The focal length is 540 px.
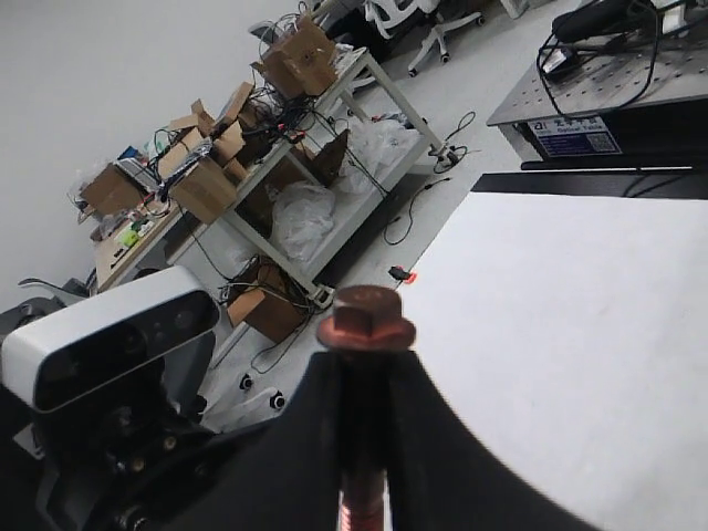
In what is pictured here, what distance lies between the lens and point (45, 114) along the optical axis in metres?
4.041

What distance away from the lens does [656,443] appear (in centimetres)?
39.6

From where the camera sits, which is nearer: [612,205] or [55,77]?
[612,205]

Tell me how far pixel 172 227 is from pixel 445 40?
9.575 ft

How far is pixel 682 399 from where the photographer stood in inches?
15.93

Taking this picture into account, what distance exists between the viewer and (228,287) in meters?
2.702

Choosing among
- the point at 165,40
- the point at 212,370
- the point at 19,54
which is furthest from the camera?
the point at 165,40

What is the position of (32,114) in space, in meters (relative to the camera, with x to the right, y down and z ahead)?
(-2.400, -0.935, 3.999)

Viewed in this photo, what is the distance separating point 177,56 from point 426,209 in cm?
289.0

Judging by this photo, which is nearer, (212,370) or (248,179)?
(248,179)

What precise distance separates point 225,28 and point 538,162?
440.8 cm

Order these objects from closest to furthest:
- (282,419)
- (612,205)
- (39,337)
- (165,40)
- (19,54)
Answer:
(282,419) → (39,337) → (612,205) → (19,54) → (165,40)

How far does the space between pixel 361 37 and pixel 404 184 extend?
2.571 m

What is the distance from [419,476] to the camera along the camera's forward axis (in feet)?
0.258

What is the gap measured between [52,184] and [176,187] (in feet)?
7.772

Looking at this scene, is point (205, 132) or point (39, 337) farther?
point (205, 132)

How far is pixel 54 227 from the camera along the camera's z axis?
13.575 feet

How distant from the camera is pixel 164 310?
180mm

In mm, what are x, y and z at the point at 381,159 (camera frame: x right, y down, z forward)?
(113, -447, 2933)

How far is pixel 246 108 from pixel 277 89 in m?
0.211

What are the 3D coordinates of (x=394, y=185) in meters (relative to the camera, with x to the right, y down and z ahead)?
(0.181, -0.301, 2.862)

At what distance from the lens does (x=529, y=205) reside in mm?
719

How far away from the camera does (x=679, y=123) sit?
0.614 meters
